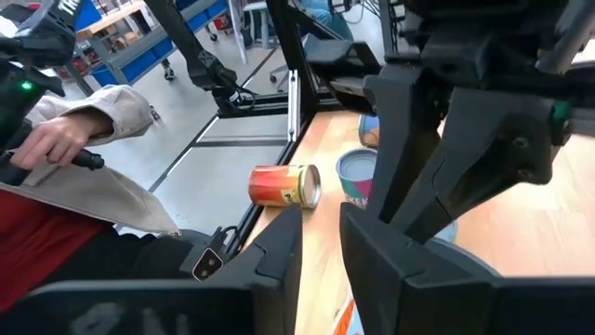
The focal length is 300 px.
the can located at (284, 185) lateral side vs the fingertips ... Left
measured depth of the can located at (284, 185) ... 0.458 metres
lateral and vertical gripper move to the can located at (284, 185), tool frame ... Left by 0.030 metres, down by 0.133 metres
